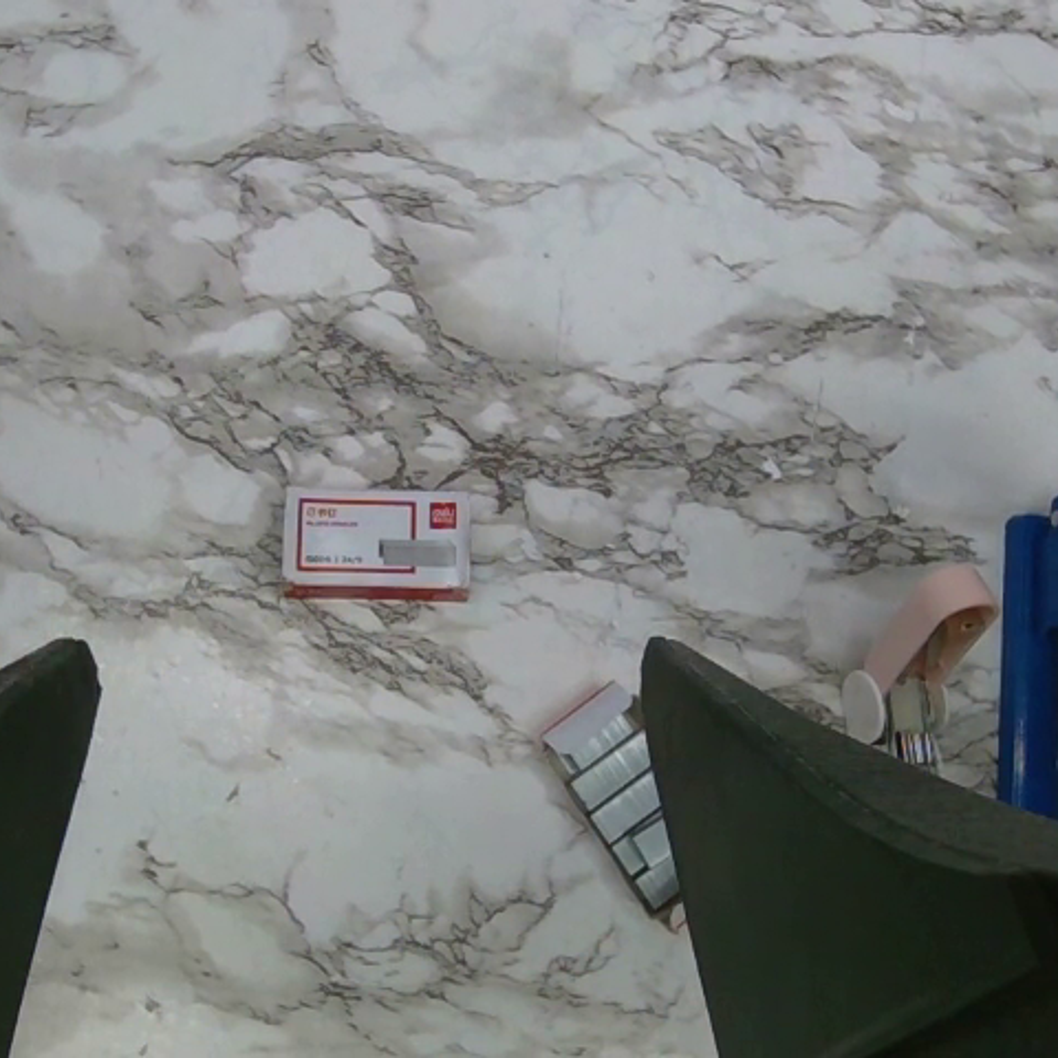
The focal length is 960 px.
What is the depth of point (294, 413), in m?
0.371
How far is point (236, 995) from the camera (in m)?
0.328
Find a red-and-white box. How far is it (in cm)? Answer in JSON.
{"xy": [373, 545], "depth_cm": 34.5}
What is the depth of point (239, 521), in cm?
36.1
